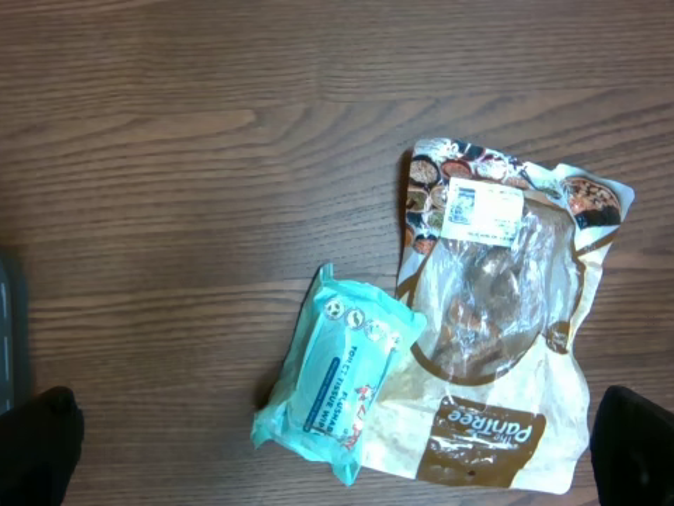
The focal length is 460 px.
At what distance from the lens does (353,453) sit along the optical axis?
28.7 centimetres

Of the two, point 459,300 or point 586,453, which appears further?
point 586,453

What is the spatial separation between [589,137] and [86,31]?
37.2 cm

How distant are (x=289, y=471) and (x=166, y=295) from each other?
0.148 m

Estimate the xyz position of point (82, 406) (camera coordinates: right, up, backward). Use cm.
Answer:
(-17.4, -10.5, -29.9)

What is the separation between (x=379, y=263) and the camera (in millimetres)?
324

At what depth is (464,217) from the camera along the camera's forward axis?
30.4 cm

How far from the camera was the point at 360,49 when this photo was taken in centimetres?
33.2

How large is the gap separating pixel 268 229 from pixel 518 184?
6.70 inches

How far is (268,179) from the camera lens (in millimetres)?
320

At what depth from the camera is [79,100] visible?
0.310 metres

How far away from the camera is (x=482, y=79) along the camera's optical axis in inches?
13.38

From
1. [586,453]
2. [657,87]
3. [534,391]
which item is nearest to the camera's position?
[534,391]

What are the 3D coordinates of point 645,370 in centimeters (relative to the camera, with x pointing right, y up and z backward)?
(22.1, -8.4, -33.9)

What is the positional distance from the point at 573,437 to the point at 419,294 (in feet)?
0.463

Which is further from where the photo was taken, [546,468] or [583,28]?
[583,28]

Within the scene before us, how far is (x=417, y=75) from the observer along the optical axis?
1.099 feet

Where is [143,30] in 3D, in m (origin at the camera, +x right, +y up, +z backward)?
(-0.139, 0.160, -0.317)

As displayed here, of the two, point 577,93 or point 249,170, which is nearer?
point 249,170

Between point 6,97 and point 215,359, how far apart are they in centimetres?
23.6

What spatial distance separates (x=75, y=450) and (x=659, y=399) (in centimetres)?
38.4

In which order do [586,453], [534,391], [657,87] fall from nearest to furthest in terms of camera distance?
[534,391]
[586,453]
[657,87]

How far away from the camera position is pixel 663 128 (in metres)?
0.352
